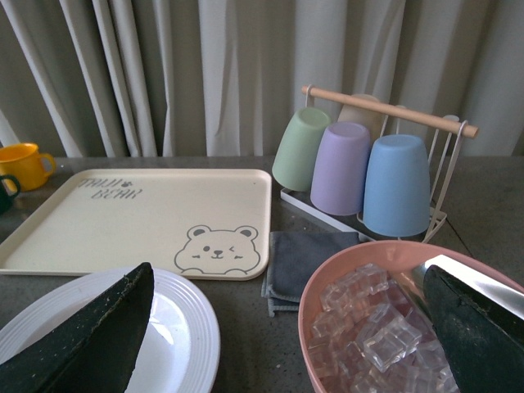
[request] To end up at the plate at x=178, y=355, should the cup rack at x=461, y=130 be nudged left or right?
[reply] left
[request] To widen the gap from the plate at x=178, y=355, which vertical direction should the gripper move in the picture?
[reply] up
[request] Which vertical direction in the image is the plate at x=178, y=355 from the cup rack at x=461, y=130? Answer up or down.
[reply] down
